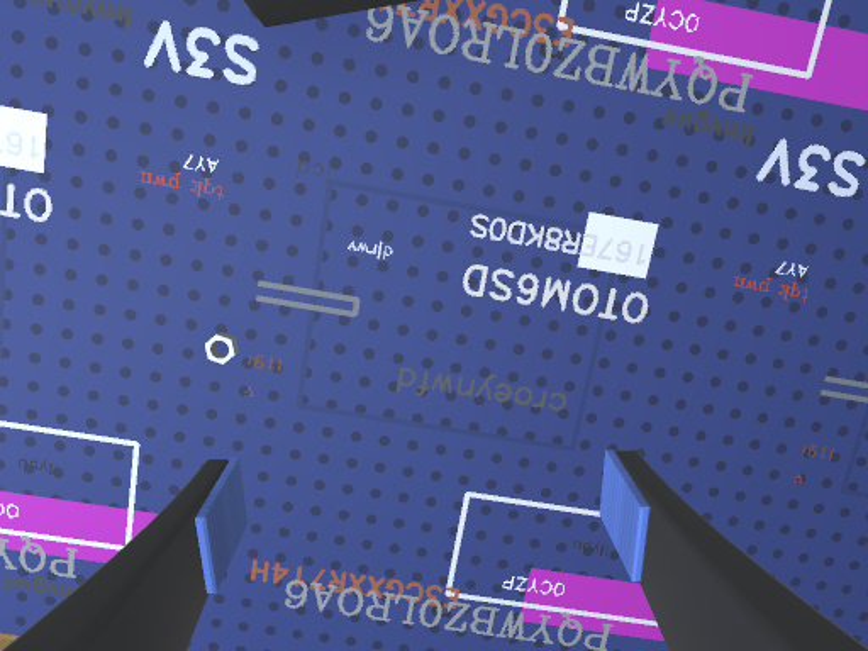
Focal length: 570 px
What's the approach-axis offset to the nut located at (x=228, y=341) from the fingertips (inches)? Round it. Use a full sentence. Along the gripper's pointing direction, the nut located at (x=228, y=341) lies ahead of the fingertips by 6 in.
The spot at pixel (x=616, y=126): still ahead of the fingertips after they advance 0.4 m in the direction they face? no
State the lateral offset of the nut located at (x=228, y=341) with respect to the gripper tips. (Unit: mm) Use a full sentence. Taken left-right from the claw, the nut located at (x=228, y=341) is located 92 mm left.
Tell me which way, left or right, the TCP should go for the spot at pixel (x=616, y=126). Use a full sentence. The lateral correction needed for the spot at pixel (x=616, y=126) is to the right.
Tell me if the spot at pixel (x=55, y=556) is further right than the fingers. no
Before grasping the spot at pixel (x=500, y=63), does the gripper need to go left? no
